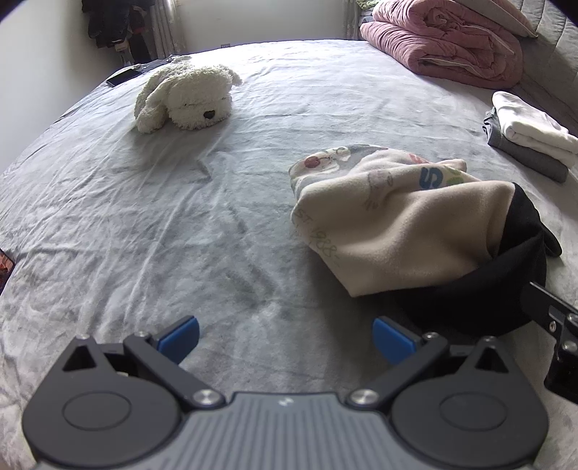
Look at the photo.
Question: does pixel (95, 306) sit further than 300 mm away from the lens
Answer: no

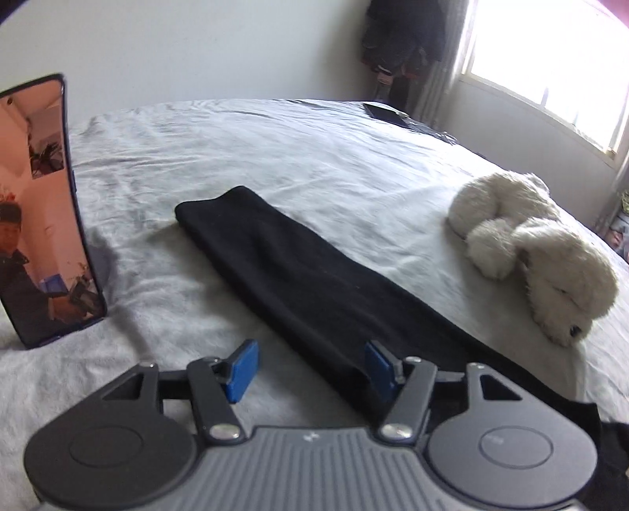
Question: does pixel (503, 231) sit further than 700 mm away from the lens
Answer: no

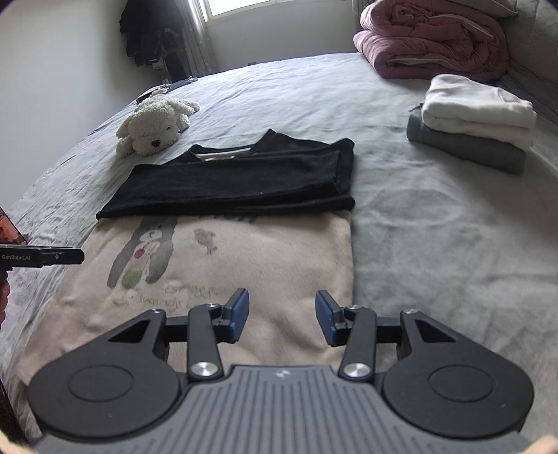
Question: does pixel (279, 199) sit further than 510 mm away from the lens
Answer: no

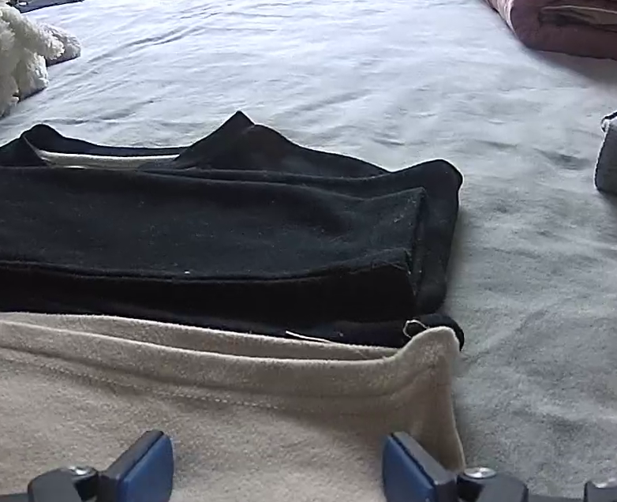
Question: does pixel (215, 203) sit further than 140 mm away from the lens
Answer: yes

